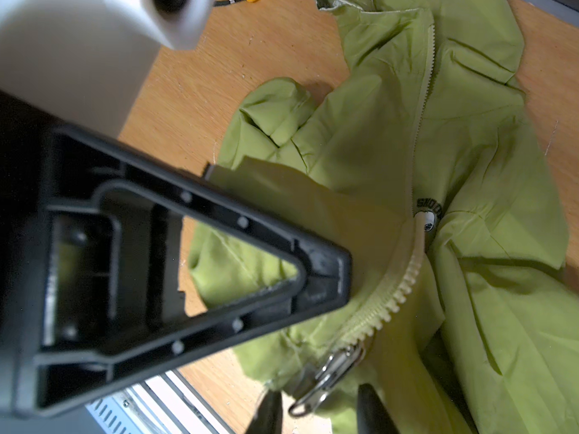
Is the thin lime-green fabric jacket positioned to the left or right of the gripper in this frame?

right

Does the robot need to move its hand up or down, as its camera sees things, to point at the metal zipper slider?

up

By how much should the gripper move forward to bring its tips level with the thin lime-green fabric jacket?

12.0in

State whether the metal zipper slider appears left or right of the gripper.

right

I'd like the distance from the camera to the metal zipper slider.

3.5in

